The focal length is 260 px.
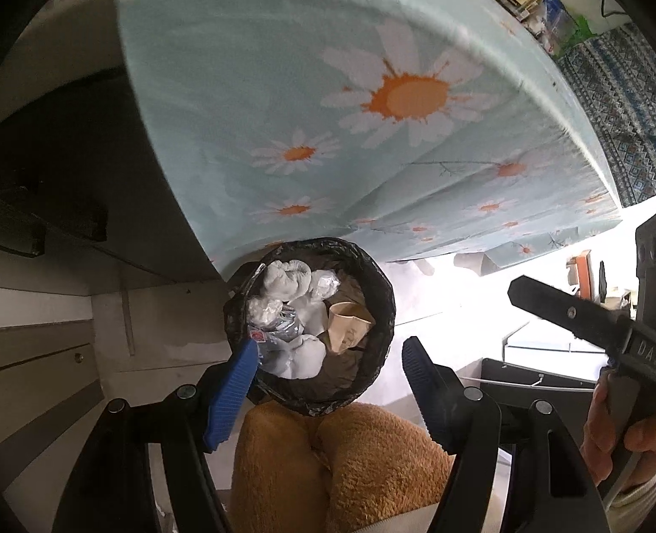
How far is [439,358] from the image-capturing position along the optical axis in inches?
43.65

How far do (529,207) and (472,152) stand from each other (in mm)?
182

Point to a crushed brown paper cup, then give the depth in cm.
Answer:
[348, 327], 41.7 cm

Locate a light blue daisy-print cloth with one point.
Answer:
(331,119)

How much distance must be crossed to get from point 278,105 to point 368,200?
0.129 metres

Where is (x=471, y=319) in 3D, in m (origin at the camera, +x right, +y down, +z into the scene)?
(0.752, 0.274, 1.207)

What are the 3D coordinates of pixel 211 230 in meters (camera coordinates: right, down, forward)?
(-0.083, -0.026, 0.172)

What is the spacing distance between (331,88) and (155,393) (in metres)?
0.950

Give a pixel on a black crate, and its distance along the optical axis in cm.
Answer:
(539, 374), 78.1 cm

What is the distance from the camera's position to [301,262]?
403mm

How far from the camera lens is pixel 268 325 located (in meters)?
0.392

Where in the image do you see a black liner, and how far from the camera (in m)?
(375, 289), 0.411 m

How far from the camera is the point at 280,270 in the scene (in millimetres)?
386

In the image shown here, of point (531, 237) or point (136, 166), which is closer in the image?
point (136, 166)

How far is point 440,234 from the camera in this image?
0.337 meters

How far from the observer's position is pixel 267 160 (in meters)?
0.102

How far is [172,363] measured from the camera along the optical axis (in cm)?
69.9

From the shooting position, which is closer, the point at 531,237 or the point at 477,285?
the point at 531,237

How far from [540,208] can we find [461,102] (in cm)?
25.1

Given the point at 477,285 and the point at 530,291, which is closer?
the point at 530,291

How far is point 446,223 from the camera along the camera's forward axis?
0.895 ft
